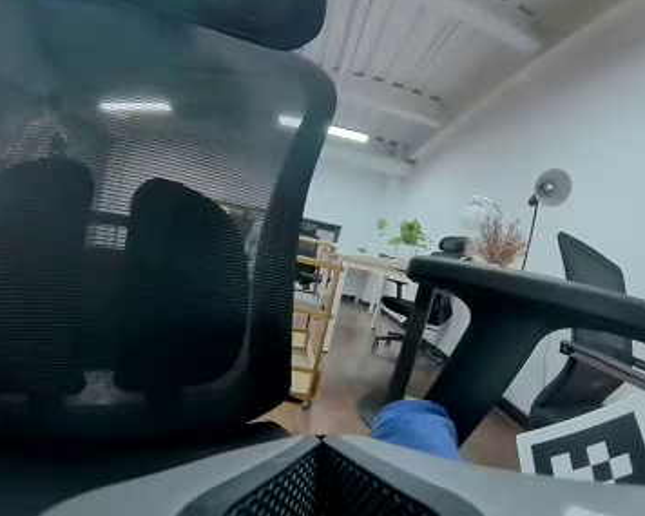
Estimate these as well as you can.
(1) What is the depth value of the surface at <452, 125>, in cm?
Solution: 308.5 centimeters
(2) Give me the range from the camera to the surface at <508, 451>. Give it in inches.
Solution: 39.2 inches
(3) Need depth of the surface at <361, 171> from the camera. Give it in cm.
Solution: 508.3 centimeters
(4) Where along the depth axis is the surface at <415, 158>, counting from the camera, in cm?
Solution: 430.0 centimeters
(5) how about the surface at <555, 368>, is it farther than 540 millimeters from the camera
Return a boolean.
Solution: true
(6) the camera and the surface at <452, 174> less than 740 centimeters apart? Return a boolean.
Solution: true
